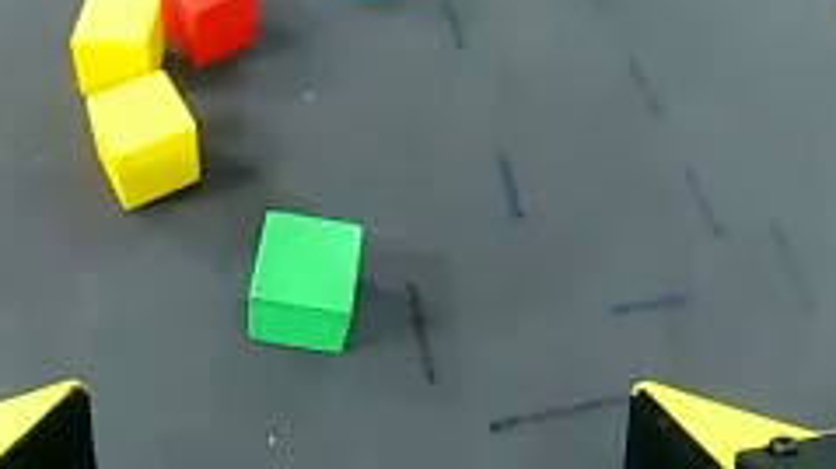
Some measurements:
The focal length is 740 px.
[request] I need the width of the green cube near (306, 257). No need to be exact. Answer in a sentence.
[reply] To fit around the green cube near (306, 257), the fingers should spread 3 centimetres.
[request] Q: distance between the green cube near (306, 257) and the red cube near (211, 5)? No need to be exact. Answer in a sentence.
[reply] Between the green cube near (306, 257) and the red cube near (211, 5), the distance is 12 centimetres.
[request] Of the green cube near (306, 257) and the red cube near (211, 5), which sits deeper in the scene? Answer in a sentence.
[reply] Seen from the camera, of the green cube near (306, 257) and the red cube near (211, 5) the further one is the red cube.
